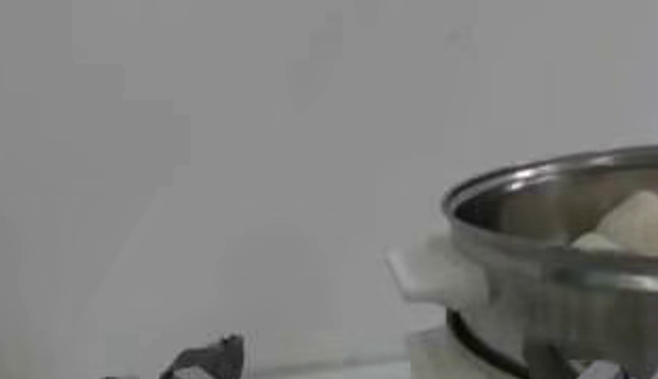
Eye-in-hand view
The extra depth of point 654,9 over point 474,278 is 316mm.
The range from the camera to point 221,145 is 688mm.
Point 240,240 appears at a camera distance of 705mm.
The photo places point 576,96 at a depth of 688mm.
The depth of point 364,22 is 670mm.
